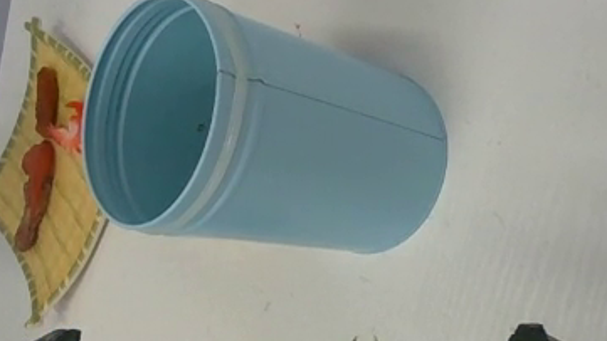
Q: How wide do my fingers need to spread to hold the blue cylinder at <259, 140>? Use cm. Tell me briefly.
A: Something like 9.3 cm.
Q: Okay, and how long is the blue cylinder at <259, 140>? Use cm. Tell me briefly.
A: 18.0 cm.
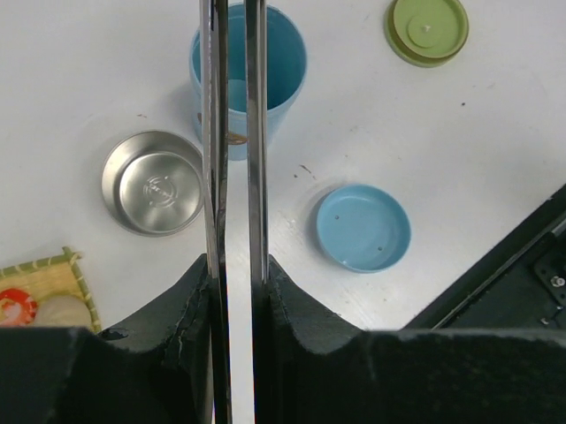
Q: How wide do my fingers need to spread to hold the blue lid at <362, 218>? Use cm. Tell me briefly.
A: Something like 11.2 cm.
